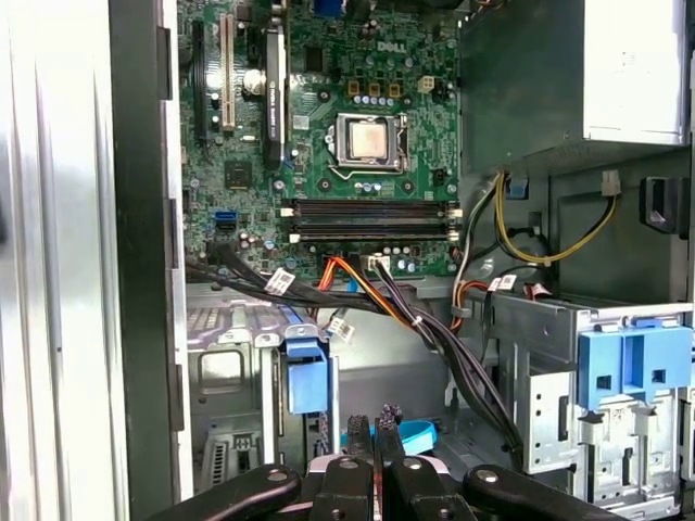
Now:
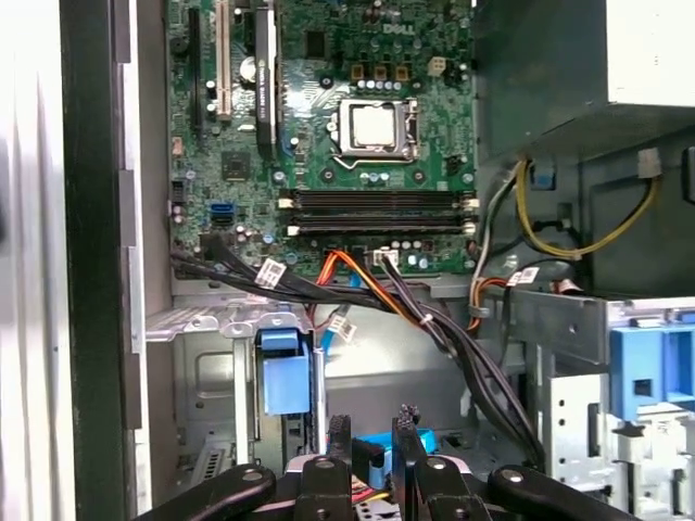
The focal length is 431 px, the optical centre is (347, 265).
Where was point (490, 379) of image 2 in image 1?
[473, 374]
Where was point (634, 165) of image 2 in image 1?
[598, 183]
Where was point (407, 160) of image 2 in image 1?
[398, 171]
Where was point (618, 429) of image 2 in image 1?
[582, 417]
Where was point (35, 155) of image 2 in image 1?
[36, 160]
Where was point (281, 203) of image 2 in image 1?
[283, 212]
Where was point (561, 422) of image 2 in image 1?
[538, 413]
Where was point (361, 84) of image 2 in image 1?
[356, 99]
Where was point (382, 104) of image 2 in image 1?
[376, 119]
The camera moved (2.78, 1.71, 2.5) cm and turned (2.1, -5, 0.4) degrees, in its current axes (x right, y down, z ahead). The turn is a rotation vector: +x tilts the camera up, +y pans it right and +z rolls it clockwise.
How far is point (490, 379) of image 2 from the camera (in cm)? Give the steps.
In image 1: (473, 374)
Lens distortion: small
With the camera's turn undone = (473, 374) rotated by (-2.1, 5, -0.4) degrees = (517, 394)
Parallax in x = 517 - 490 = 27 px
Pixels from centre = 517 - 347 = 170 px
Depth = (focal length * move right - pixels from centre * move ahead) / parallax = (431 * 2.78 - 170 * 2.5) / 27 = (1198.18 - 425) / 27 = 773.18 / 27 = 28.6 cm
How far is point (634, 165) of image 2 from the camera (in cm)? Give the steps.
In image 1: (598, 183)
Lens distortion: small
With the camera's turn undone = (598, 183) rotated by (-2.1, 5, -0.4) degrees = (649, 193)
Parallax in y = 193 - 165 = 28 px
Pixels from centre = 193 - 265 = -72 px
Depth = (focal length * move down - pixels from centre * move ahead) / parallax = (431 * 1.71 - (-72) * 2.5) / 28 = (737.01 - (-180)) / 28 = 917.01 / 28 = 32.8 cm
